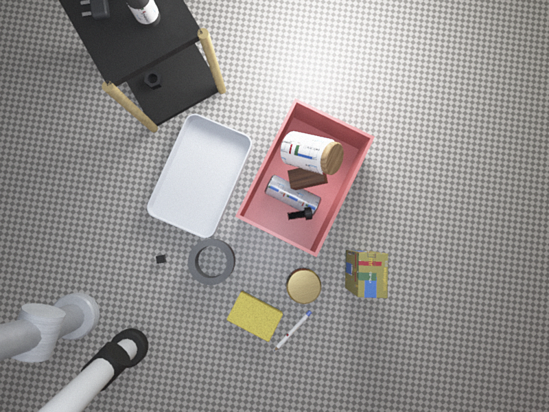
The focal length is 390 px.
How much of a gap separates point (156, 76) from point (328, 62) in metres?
0.44

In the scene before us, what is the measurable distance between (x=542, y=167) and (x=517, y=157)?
69 mm

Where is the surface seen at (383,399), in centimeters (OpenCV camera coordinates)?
(26.6, 47.2, 96.4)

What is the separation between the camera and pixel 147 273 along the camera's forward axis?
98.0 cm

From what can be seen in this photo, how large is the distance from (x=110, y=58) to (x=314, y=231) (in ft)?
1.92

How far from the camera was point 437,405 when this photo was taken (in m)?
0.96

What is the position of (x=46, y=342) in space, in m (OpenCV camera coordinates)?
(-0.449, 0.268, 0.777)

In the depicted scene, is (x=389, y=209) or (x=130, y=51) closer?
(x=130, y=51)

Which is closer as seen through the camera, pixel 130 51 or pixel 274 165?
pixel 130 51

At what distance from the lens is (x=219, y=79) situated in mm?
924

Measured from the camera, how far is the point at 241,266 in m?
0.98

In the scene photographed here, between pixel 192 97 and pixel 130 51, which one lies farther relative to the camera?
pixel 192 97

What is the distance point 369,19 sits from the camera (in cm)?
103.3

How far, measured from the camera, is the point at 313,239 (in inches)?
38.86

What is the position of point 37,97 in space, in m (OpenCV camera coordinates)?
(-0.607, -0.278, 1.009)

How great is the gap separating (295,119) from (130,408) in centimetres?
81.9

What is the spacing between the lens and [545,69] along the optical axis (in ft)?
3.37

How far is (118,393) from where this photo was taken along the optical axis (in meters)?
0.96

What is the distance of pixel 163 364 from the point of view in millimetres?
964

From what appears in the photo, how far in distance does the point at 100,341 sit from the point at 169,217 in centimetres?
34.5

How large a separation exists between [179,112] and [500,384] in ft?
3.43
